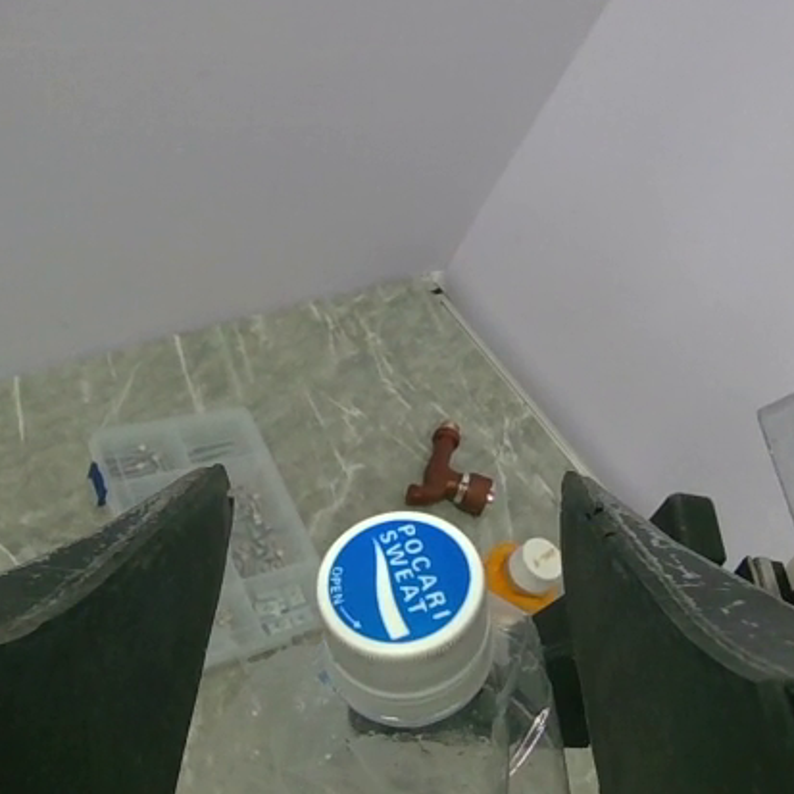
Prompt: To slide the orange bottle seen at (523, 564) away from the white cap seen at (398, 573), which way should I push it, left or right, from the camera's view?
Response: right

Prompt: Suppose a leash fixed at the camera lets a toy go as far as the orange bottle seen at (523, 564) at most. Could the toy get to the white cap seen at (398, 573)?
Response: yes

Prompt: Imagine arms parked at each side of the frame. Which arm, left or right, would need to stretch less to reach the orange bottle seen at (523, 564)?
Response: right

